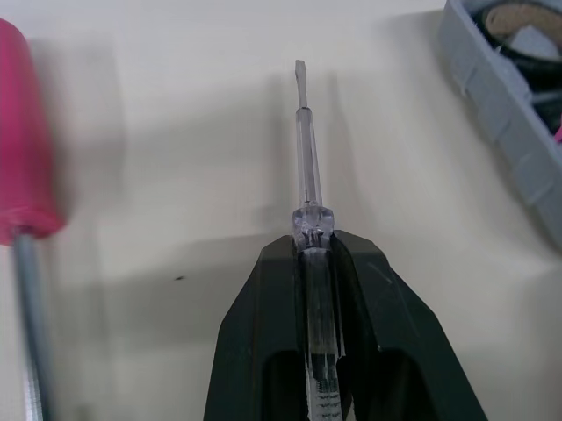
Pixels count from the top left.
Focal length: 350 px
**Question:** What's the straight distance from pixel column 489, row 132 over to pixel column 546, row 183?
A. 4.6 centimeters B. 7.1 centimeters C. 2.9 centimeters
**Answer:** C. 2.9 centimeters

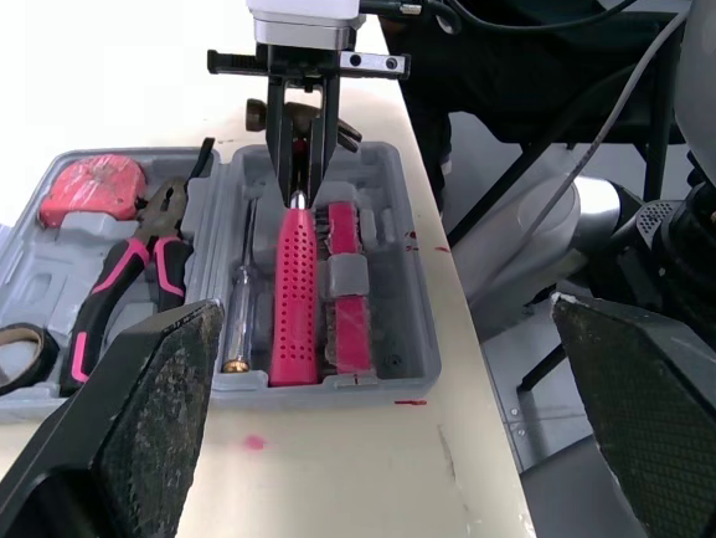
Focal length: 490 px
**Question:** What's the straight distance from the open tool case at pixel column 381, row 234 over to pixel column 426, row 343?
A. 4.0 centimeters B. 8.4 centimeters
**Answer:** B. 8.4 centimeters

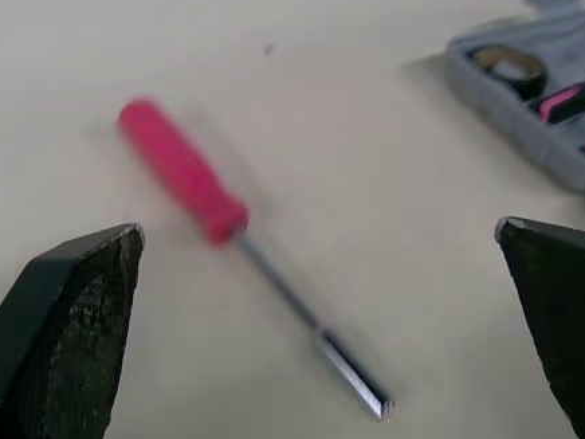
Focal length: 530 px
**Question:** What's the straight distance from the screwdriver at pixel column 231, row 227 over to pixel column 260, row 291?
A. 6.0 centimeters B. 1.5 centimeters C. 3.0 centimeters
**Answer:** C. 3.0 centimeters

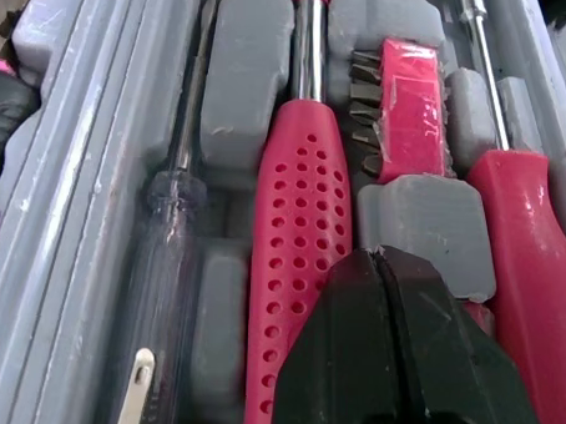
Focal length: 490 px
**Question:** What's the straight distance from the red-handled screwdriver at pixel column 540, row 292 over to the hammer at pixel column 304, row 166?
A. 5.9 centimeters B. 2.4 centimeters C. 3.8 centimeters D. 1.5 centimeters
**Answer:** A. 5.9 centimeters

